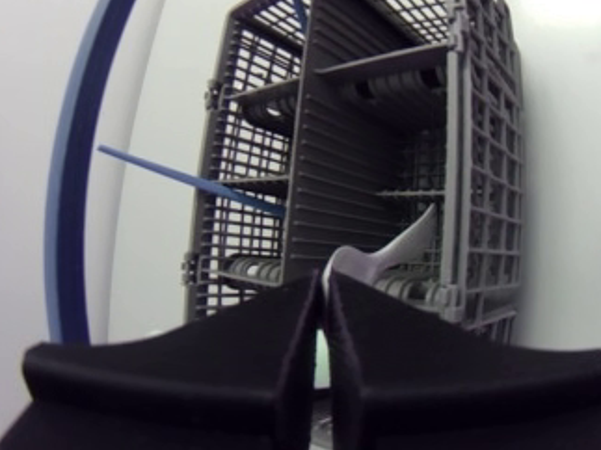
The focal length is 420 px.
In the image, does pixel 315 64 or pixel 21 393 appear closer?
pixel 315 64

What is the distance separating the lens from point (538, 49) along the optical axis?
215mm

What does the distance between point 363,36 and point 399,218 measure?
0.108m

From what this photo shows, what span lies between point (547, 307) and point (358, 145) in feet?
0.464

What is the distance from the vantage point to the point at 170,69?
534 millimetres

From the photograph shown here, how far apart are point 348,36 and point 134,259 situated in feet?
1.428

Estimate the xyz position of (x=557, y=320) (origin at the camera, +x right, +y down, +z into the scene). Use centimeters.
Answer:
(14.1, 5.7, 19.9)

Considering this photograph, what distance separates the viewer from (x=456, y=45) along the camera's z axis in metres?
0.145

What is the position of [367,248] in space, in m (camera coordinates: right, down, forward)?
(0.037, 0.013, 0.230)

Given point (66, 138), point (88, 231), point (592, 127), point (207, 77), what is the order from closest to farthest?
1. point (66, 138)
2. point (592, 127)
3. point (207, 77)
4. point (88, 231)

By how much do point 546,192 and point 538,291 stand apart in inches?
2.22

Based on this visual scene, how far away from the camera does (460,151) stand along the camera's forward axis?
5.62 inches

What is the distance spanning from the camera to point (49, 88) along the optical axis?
0.498 m

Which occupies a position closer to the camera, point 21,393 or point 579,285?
point 579,285

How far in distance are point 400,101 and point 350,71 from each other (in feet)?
0.105

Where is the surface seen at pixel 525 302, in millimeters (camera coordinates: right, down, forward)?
(127, 47, 213)

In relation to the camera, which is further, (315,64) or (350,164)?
(350,164)

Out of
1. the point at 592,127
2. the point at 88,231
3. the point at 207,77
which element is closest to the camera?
the point at 592,127

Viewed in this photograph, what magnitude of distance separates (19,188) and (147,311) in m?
0.246

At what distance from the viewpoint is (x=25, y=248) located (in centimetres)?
49.7

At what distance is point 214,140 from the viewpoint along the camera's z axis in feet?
0.804

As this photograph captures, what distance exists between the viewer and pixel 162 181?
0.500 m

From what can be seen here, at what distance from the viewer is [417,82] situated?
0.596 feet
